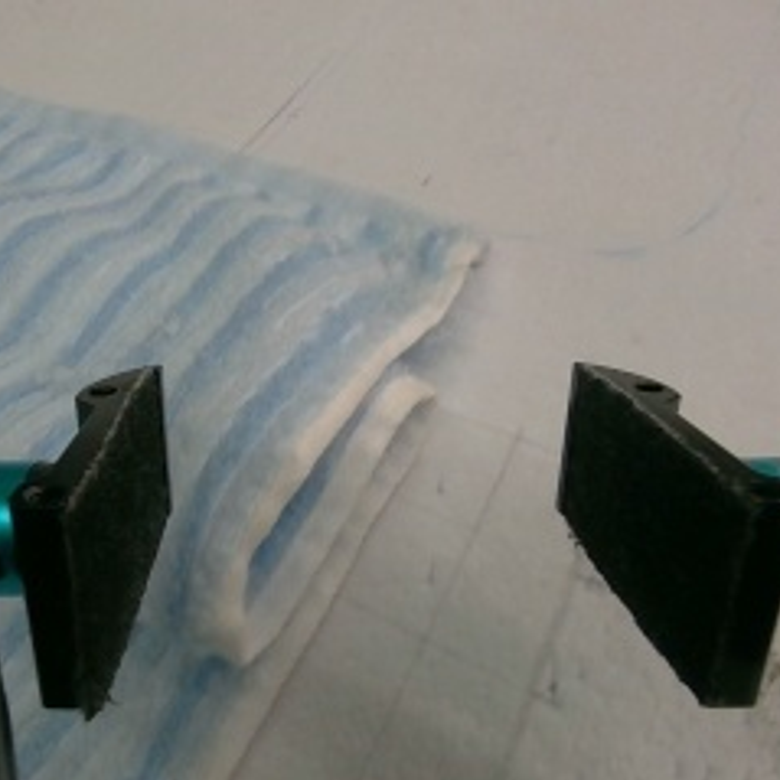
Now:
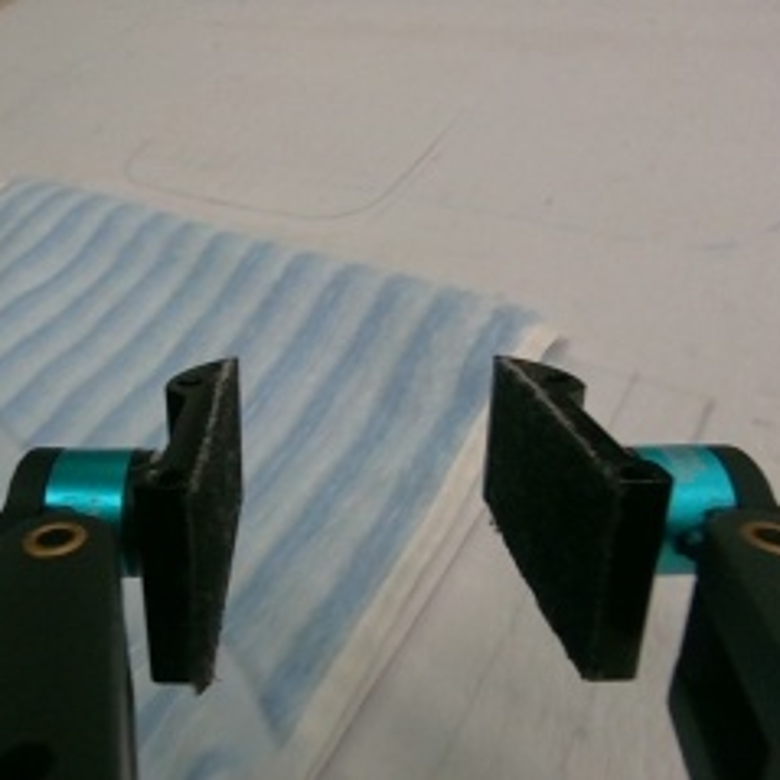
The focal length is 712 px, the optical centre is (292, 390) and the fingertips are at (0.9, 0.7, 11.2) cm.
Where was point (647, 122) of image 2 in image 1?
[546, 80]
